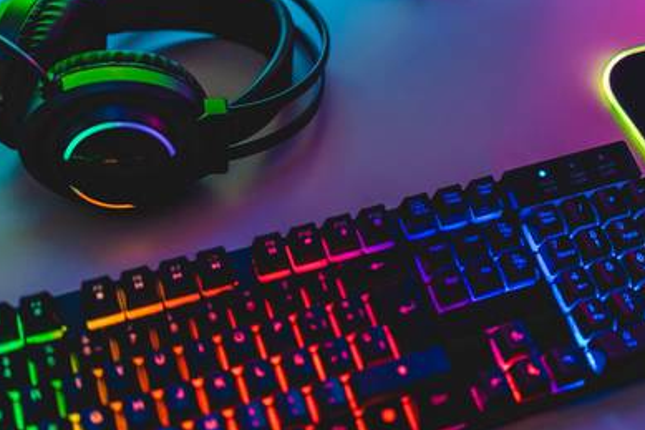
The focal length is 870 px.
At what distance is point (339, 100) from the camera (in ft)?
2.17

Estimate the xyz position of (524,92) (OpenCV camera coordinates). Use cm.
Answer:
(16, -9, 66)

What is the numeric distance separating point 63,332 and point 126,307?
4 centimetres

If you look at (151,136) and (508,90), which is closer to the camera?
(151,136)

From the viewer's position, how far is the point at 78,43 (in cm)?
61

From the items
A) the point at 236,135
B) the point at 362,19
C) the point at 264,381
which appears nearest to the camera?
the point at 264,381

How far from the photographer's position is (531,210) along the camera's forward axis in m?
0.54

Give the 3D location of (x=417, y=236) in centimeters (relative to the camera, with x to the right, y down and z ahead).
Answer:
(6, 1, 54)

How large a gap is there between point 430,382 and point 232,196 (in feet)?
0.68

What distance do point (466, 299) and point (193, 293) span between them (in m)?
0.16

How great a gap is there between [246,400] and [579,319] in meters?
0.20

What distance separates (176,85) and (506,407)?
27cm

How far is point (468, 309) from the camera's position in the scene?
51 cm

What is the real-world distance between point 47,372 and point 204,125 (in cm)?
18

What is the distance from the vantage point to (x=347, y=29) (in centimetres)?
71

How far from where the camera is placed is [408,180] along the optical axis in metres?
0.61

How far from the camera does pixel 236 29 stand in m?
0.69

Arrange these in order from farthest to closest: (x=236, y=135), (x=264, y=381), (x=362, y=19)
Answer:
1. (x=362, y=19)
2. (x=236, y=135)
3. (x=264, y=381)

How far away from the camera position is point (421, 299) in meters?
0.52

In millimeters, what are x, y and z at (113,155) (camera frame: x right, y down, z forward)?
(-131, -38, 551)

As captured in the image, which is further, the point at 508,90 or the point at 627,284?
the point at 508,90

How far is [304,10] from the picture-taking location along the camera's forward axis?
0.68 metres

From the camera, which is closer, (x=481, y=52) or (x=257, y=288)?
(x=257, y=288)
